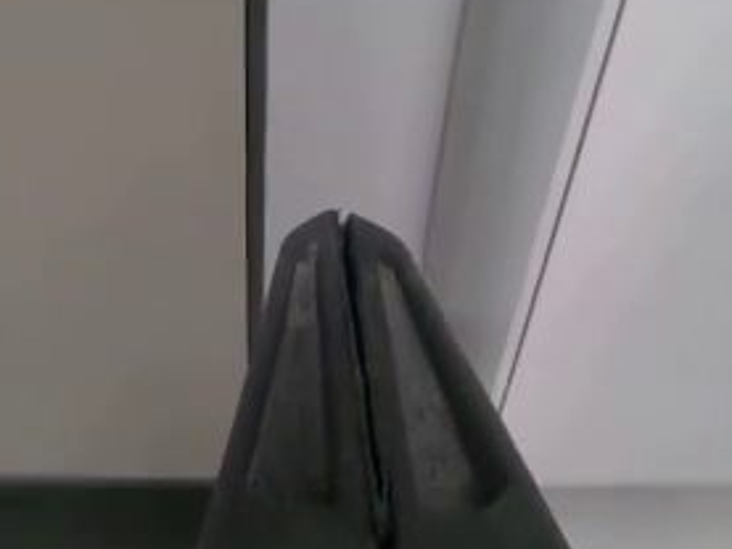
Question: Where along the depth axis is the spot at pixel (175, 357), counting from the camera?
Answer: 67.5 cm

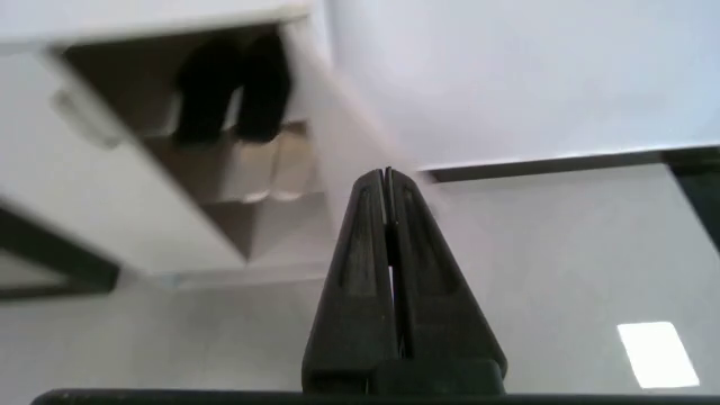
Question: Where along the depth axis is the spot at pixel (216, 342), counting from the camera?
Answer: 112.5 cm

